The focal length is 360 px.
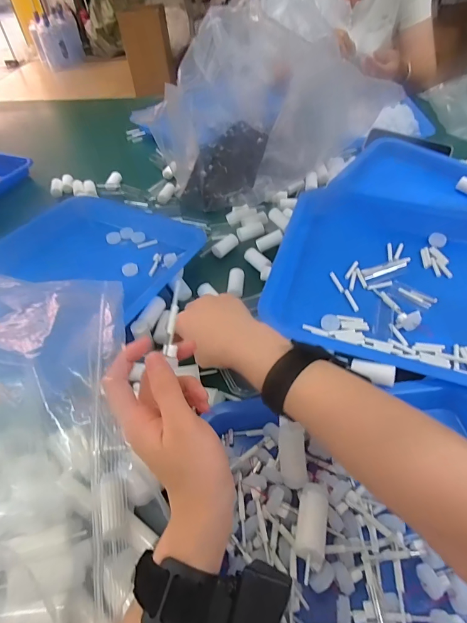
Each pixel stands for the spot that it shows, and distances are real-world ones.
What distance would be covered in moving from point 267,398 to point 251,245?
1.023 ft

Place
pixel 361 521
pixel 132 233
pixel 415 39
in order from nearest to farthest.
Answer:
pixel 361 521 → pixel 132 233 → pixel 415 39

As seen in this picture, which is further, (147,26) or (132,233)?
(147,26)

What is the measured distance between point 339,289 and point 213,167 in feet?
1.16

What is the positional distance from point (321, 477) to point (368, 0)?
3.900 ft

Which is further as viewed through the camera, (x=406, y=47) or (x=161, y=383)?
(x=406, y=47)

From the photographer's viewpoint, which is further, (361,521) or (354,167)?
(354,167)

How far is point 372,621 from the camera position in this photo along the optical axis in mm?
247

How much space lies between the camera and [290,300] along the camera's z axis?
1.417 feet

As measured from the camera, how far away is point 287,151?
608mm

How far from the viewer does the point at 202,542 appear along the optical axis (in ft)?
0.73

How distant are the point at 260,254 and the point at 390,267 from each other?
17.7 centimetres

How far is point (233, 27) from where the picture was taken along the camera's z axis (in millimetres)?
577

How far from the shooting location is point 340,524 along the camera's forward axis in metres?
0.28

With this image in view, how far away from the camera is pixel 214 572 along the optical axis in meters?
0.23

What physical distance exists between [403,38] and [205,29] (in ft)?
2.50

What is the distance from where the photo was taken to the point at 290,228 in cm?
49.0

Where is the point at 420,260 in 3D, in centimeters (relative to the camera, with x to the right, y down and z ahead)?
(24.6, -6.6, 47.2)

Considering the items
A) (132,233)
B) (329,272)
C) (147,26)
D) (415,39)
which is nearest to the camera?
(329,272)

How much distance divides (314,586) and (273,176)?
22.38 inches

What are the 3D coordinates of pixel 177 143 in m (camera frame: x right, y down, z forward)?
(-0.091, -0.273, 0.585)

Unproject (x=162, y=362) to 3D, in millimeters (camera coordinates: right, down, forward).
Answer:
(-51, 36, 258)

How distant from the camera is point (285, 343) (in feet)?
0.94
